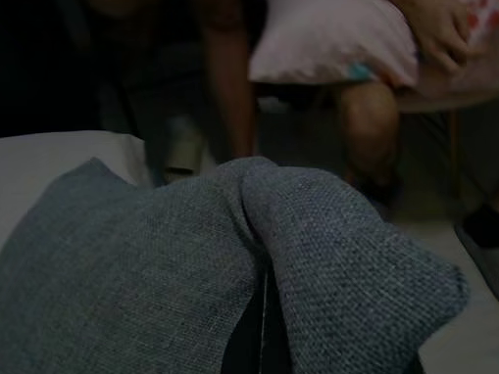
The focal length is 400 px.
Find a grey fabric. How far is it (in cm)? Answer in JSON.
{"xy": [120, 287], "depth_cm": 11.0}
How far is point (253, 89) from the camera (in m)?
0.95
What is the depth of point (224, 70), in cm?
91.3
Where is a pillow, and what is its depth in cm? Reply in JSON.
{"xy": [324, 34], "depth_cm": 62.0}
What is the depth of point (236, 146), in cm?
102.6
